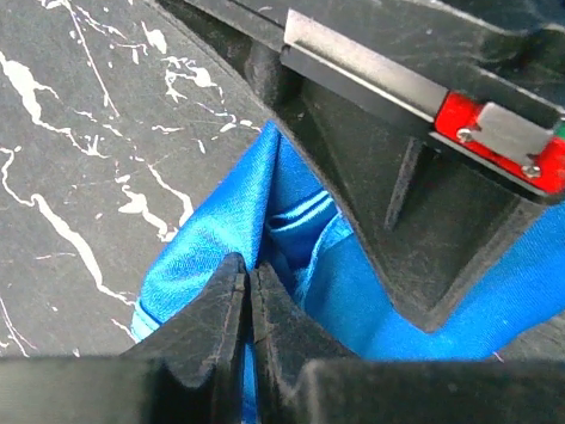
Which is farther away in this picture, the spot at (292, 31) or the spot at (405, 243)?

spot at (405, 243)

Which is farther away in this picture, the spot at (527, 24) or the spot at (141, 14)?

spot at (141, 14)

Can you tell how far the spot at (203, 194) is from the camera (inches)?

7.3

